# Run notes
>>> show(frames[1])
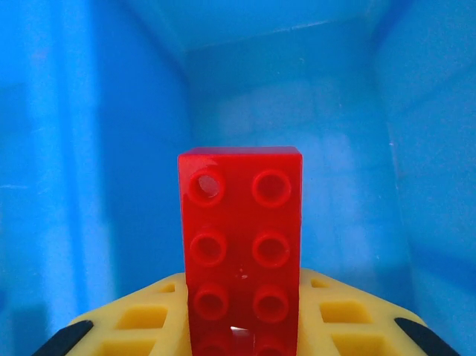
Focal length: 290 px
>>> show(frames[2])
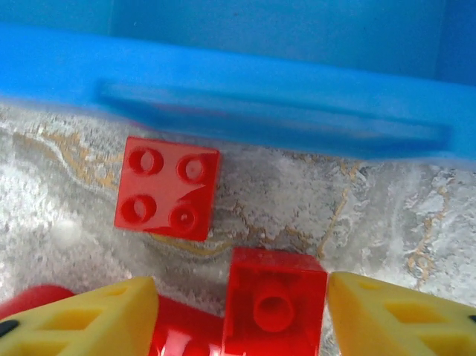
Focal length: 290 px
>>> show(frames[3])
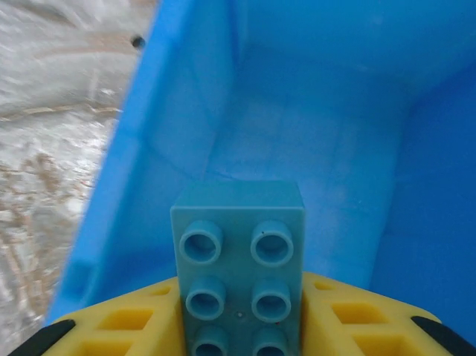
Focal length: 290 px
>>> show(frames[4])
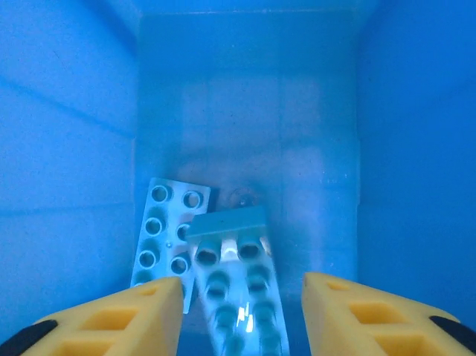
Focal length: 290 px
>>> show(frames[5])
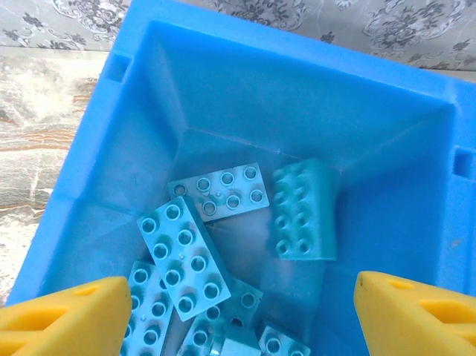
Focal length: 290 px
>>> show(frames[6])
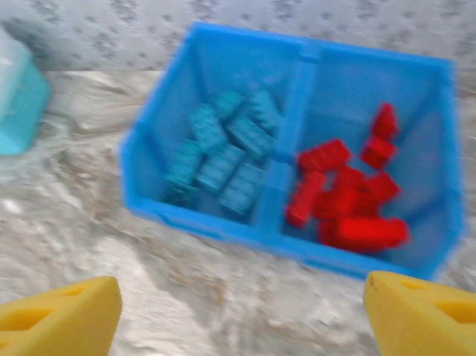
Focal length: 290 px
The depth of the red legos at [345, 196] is 315 millimeters.
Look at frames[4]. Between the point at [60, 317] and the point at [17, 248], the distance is 37 millimeters.
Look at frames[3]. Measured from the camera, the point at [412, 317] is 62 millimeters away.
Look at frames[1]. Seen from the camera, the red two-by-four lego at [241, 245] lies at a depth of 72 millimeters.
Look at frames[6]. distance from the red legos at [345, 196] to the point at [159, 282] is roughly 226 millimeters
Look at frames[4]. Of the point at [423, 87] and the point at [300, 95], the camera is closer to the point at [423, 87].
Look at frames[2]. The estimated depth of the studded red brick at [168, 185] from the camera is 95 millimeters.
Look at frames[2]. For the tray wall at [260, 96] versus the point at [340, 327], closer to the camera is the tray wall at [260, 96].
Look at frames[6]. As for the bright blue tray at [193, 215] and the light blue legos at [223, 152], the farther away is the light blue legos.
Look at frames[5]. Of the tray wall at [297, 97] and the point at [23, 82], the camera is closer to the tray wall at [297, 97].
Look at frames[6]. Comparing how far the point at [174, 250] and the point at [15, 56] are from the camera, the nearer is the point at [174, 250].
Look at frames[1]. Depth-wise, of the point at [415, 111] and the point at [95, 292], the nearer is the point at [95, 292].
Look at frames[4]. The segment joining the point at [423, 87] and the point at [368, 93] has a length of 45 millimeters.
